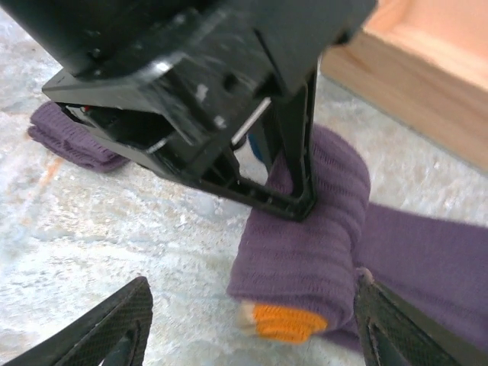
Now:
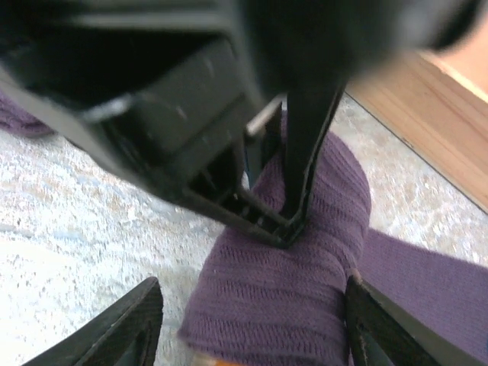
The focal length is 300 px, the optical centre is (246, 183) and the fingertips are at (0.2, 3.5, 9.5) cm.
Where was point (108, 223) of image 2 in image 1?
[167, 227]
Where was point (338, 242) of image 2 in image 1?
[342, 213]
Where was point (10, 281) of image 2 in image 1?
[106, 274]
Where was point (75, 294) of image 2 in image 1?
[149, 280]
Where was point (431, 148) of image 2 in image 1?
[438, 132]
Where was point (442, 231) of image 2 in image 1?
[454, 204]
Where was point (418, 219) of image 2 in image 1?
[428, 197]
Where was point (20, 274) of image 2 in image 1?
[113, 269]
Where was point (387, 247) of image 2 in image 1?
[395, 219]
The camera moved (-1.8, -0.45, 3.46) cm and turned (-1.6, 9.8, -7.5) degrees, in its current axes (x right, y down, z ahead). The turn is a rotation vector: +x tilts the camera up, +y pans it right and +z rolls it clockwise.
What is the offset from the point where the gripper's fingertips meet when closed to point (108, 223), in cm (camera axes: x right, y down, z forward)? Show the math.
Same point in image 1: (167, 227)
Lens distortion: small
Without the rotation = (167, 227) rotated by (1.6, -9.8, 7.5) degrees = (104, 206)
Disparity in y = 206 - 223 = -17 px
Pixels from centre = 206 - 183 = 23 px
Depth = (focal length * move down - pixels from centre * move ahead) / disparity = (300 * (-0.45) - 23 * 3.46) / (-17) = (-135 - 79.58) / (-17) = -214.58 / (-17) = 12.6 cm
Right of the camera = (x - centre x) * depth / focal length = (108 - 246) * 12.6 / 300 = -5.8 cm
Down from the camera = (y - centre y) * depth / focal length = (223 - 183) * 12.6 / 300 = 1.7 cm
From the fingertips = (right, down, depth) - fingertips = (-5.8, 1.7, 12.6) - (0.2, 3.5, 9.5) = (-6.0, -1.8, 3.1) cm
Is that point where the fingertips would close? no
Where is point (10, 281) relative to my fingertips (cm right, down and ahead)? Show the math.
Same point in image 1: (106, 274)
Lens distortion: small
Without the rotation = (106, 274) rotated by (1.6, -9.8, 7.5) degrees = (27, 250)
Disparity in y = 250 - 281 = -31 px
Pixels from centre = 250 - 183 = 67 px
Depth = (focal length * move down - pixels from centre * move ahead) / disparity = (300 * (-0.45) - 67 * 3.46) / (-31) = (-135 - 231.82) / (-31) = -366.82 / (-31) = 11.8 cm
Right of the camera ~ -9.5 cm
Down from the camera ~ 3.9 cm
From the fingertips = (right, down, depth) - fingertips = (-9.5, 3.9, 11.8) - (0.2, 3.5, 9.5) = (-9.7, 0.4, 2.3) cm
Is that point where the fingertips would close? no
